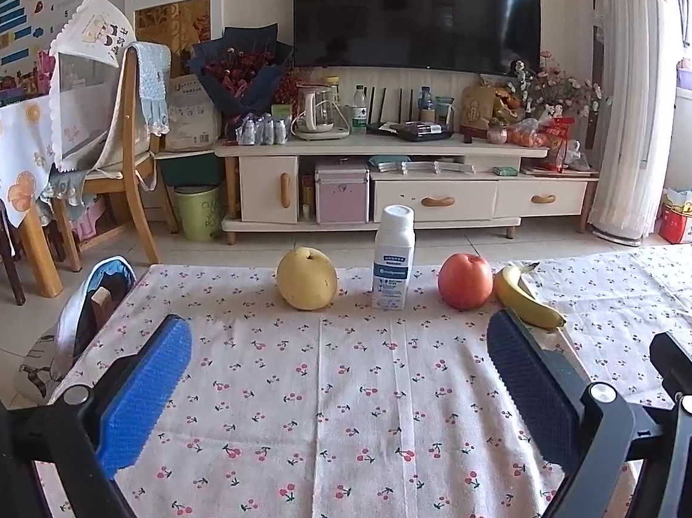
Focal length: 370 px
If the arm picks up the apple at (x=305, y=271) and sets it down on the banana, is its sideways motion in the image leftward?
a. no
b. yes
a
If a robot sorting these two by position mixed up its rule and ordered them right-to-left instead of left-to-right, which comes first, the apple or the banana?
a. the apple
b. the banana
b
